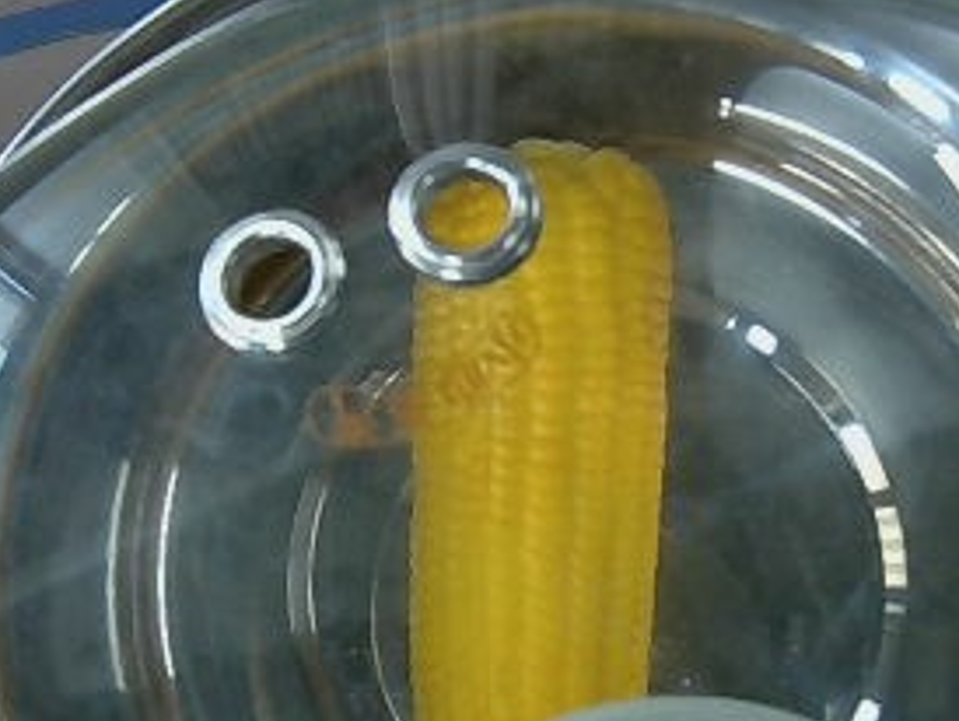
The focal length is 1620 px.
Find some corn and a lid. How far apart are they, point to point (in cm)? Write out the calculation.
Corn: at (540, 400), depth ≈ 22.8 cm
Lid: at (533, 306), depth ≈ 22.5 cm
Gap in the image plane ≈ 1.3 cm
Depth gap = 22.8 − 22.5 = 0.3 cm
Total distance = √(gap in the image plane² + depth gap²) = √(1.3² + 0.3²) = 1.3 cm
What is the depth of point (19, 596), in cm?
22.1
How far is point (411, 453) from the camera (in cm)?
24.4
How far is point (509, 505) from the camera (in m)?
0.234
